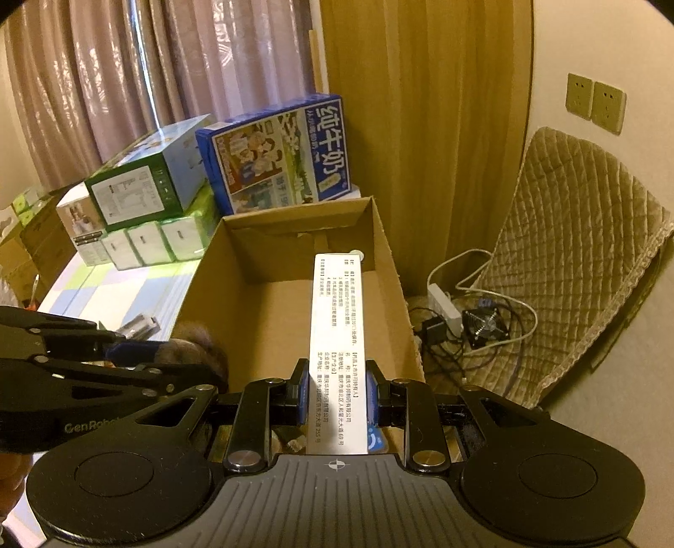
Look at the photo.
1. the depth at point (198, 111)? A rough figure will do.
Approximately 48in.
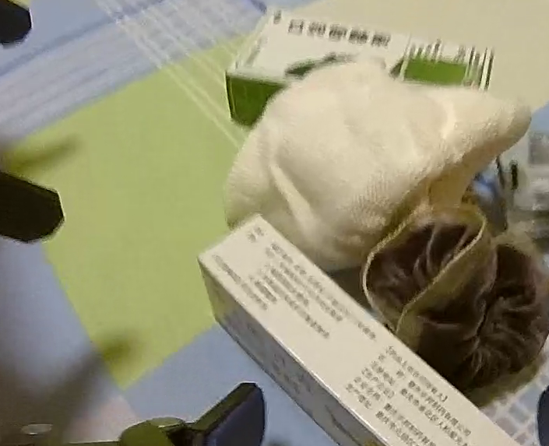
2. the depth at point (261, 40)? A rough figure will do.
Approximately 10in.
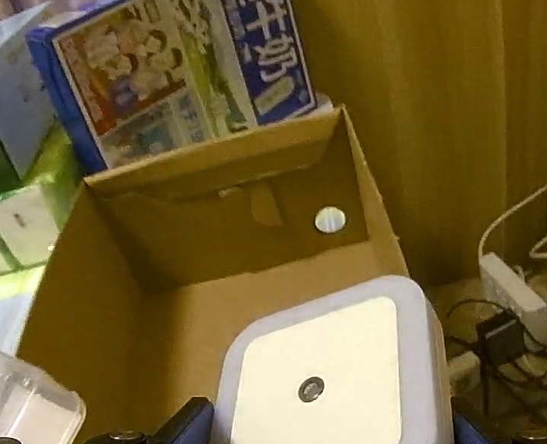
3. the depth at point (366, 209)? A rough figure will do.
Approximately 17in.
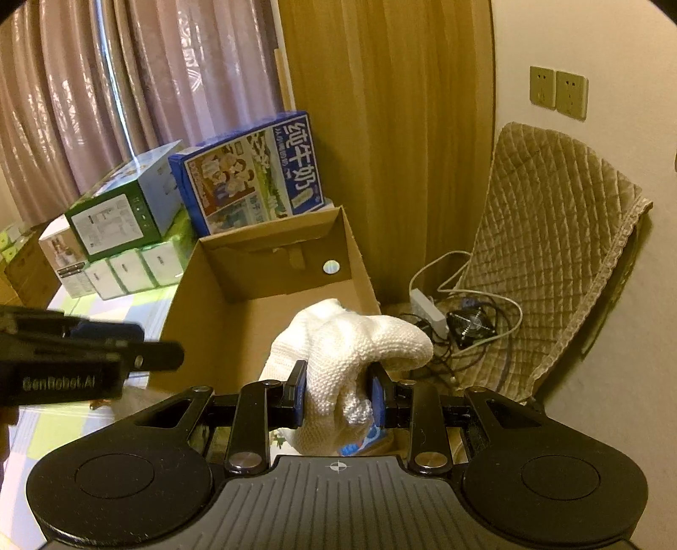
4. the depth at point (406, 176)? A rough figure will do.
Approximately 30in.
